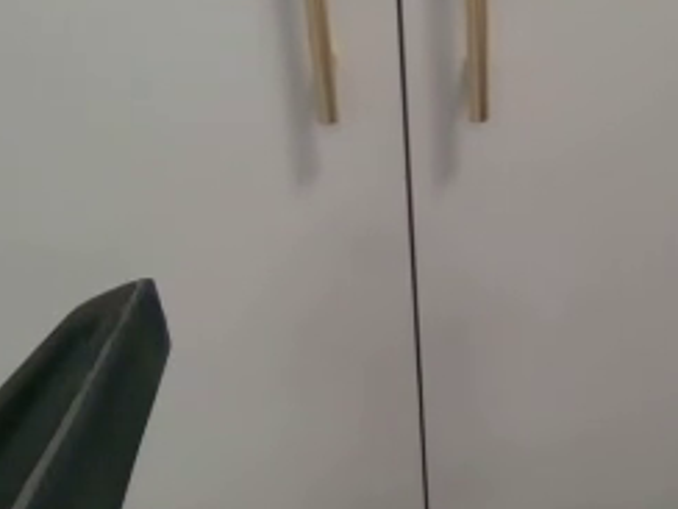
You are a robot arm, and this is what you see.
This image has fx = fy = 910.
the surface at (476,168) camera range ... 20.6 inches
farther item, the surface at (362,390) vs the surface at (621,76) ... The surface at (362,390)
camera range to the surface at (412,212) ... 21.4 inches
